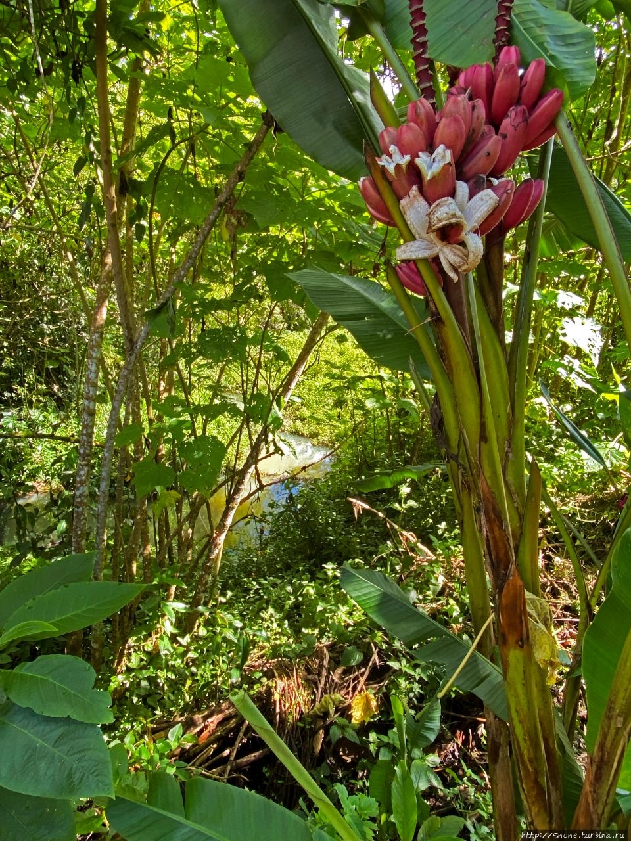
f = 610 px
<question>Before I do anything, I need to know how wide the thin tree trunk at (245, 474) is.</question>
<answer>I'd put it at 0.033 m.</answer>
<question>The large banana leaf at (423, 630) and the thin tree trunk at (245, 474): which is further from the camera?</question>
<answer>It would be the thin tree trunk.</answer>
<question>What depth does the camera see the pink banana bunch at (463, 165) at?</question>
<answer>I'd estimate 0.521 m.</answer>
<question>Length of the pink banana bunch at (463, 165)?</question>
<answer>It's about 0.218 m long.</answer>
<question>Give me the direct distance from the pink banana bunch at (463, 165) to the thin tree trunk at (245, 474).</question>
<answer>Estimated: 1.289 m.</answer>
